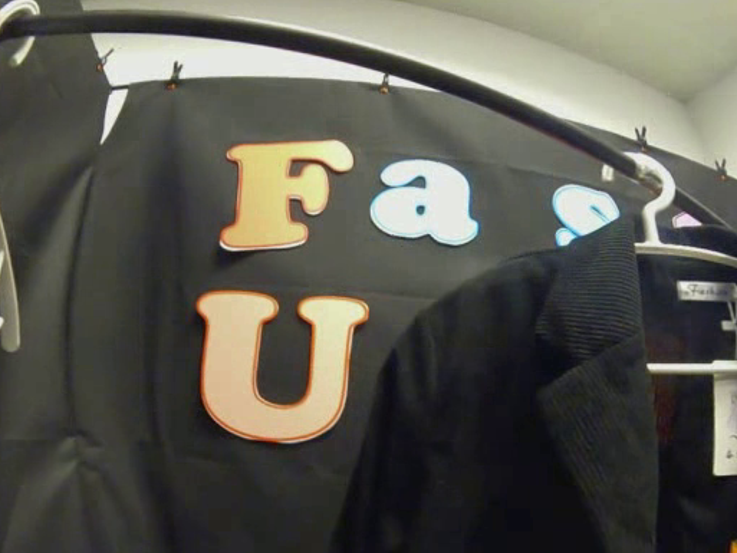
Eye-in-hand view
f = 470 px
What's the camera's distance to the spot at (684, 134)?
It's roughly 175.4 centimeters from the lens.
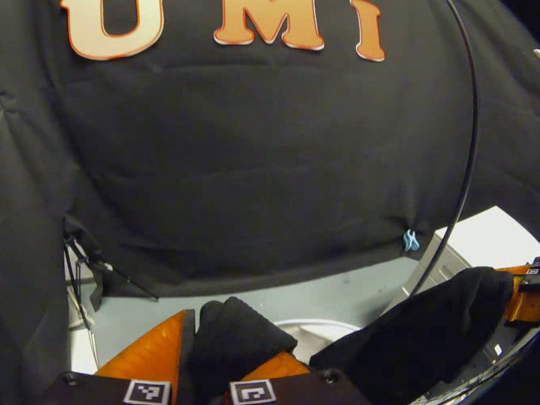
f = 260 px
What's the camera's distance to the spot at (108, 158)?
It's roughly 66.4 centimeters from the lens.
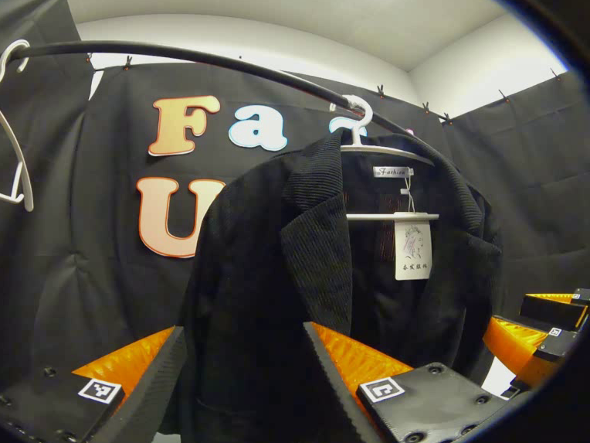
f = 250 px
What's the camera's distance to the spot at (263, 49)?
It's roughly 131.9 centimeters from the lens.
